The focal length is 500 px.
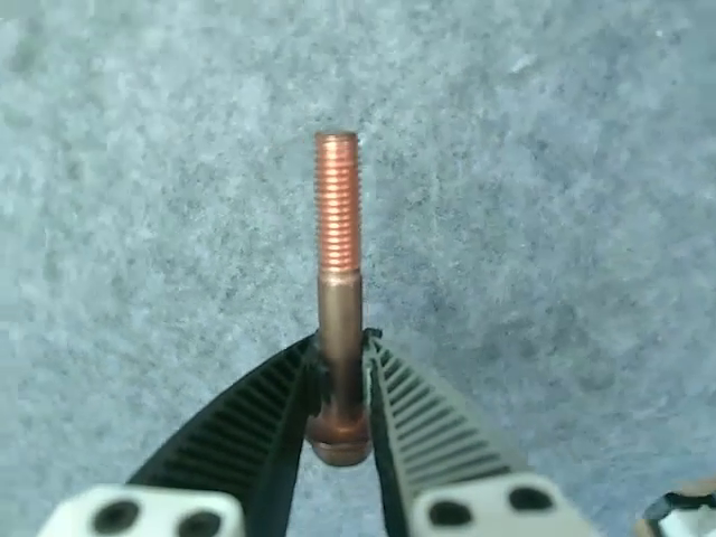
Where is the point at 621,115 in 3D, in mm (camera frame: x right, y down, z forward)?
(75, -43, 145)

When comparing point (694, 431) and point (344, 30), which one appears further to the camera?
point (694, 431)

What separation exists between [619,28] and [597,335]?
102mm

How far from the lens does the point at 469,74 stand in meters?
0.14

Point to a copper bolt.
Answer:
(337, 224)

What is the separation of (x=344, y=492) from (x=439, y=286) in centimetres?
10.7

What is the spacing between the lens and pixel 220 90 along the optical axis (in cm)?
13.7

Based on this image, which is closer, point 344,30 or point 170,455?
point 170,455

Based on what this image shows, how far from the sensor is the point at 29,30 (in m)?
0.13

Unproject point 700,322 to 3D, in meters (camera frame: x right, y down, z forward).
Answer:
(0.124, 0.020, 0.183)

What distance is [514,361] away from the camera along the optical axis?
7.37 inches

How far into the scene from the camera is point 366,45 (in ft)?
0.44

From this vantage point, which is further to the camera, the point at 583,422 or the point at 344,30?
the point at 583,422

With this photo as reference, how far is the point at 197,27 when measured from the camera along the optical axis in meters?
0.13

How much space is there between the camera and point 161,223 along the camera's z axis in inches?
6.08

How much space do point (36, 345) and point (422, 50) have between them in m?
0.16

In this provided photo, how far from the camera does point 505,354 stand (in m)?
0.18

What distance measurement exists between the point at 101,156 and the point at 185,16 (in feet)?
0.15
